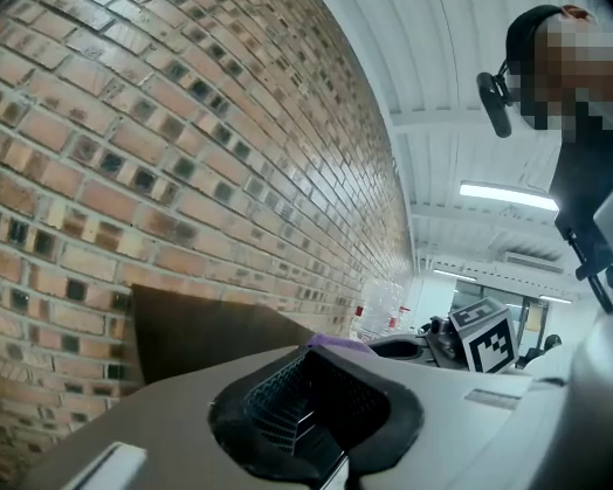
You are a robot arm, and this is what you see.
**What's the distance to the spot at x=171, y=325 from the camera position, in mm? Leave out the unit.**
203

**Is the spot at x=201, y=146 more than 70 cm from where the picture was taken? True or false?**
False.

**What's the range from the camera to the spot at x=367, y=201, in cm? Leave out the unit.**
109

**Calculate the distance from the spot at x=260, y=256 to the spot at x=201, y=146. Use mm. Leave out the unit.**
330

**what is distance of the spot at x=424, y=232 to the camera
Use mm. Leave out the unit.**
3475

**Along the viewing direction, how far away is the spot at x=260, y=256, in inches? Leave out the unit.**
20

